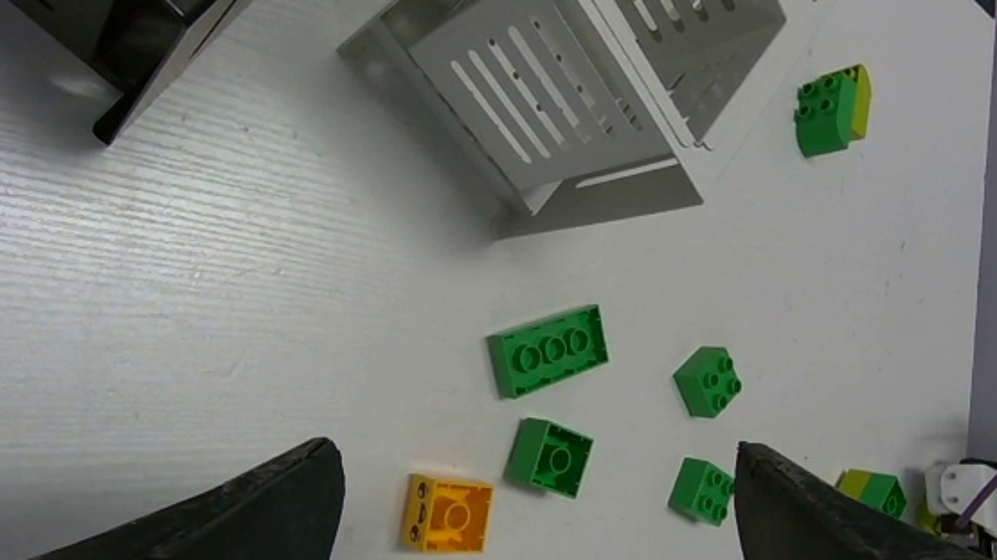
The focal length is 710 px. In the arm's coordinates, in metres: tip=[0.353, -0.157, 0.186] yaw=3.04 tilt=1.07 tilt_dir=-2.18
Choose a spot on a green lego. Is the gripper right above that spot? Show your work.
Green lego: at (540, 353)
Spot straight below the gripper: (264, 415)
Gap right in the picture: about 0.128 m
Gap up in the picture: about 0.025 m
Picture right, in the arm's axes = (cos(yaw), sin(yaw)) = (cos(3.04), sin(3.04)) = (-0.995, 0.101)
Picture up, in the arm's axes = (-sin(yaw), cos(yaw)) = (-0.101, -0.995)
Move = gap right * picture right + gap up * picture up = 0.128 * (-0.995, 0.101) + 0.025 * (-0.101, -0.995) = (-0.130, -0.012) m
Target = tip + move = (0.353, -0.157) + (-0.130, -0.012) = (0.223, -0.169) m
Length of the move = sqrt((-0.130)^2 + (-0.012)^2) = 0.131 m
Lined up (within 0.02 m)? 0.131 >= 0.02, so no
